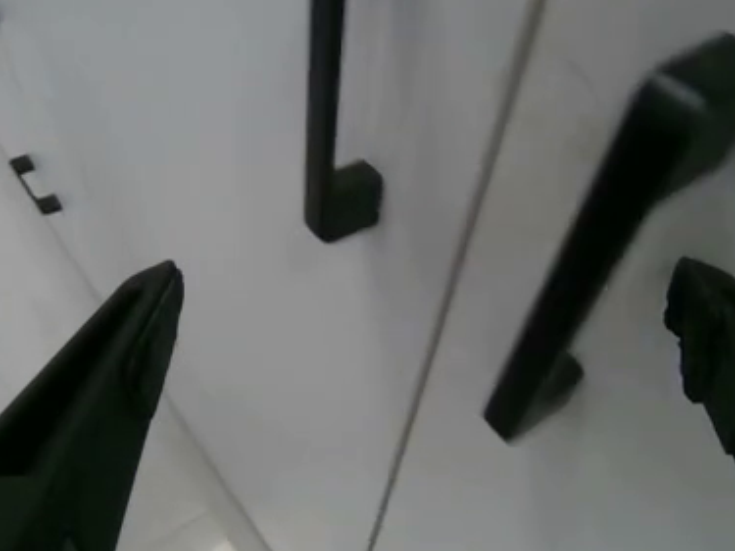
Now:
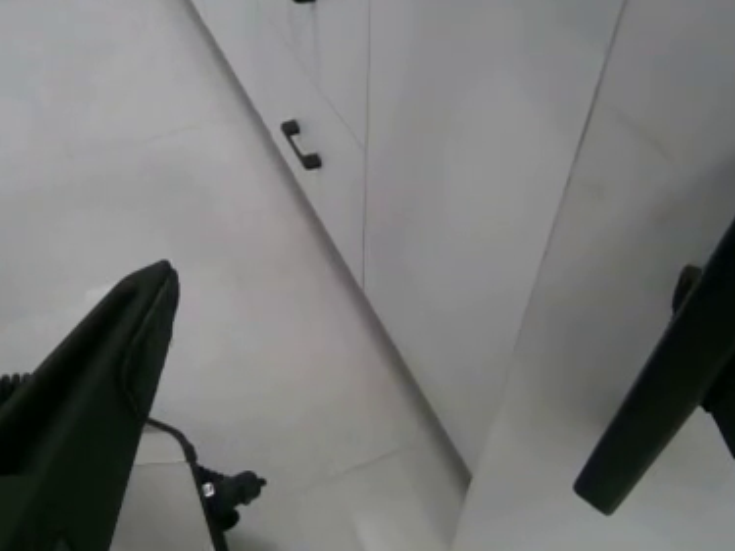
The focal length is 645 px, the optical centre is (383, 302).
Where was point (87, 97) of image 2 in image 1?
out of view
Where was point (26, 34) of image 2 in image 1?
out of view
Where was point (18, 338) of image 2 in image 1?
out of view
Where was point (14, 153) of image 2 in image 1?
out of view
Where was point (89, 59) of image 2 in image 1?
out of view
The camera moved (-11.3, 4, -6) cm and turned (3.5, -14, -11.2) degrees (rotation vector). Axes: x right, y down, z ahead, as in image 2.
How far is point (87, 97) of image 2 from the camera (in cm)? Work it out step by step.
In image 1: out of view, so can't triangulate
Depth ≈ 124.4 cm
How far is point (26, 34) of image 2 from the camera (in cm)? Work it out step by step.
In image 1: out of view, so can't triangulate
Depth ≈ 142.0 cm
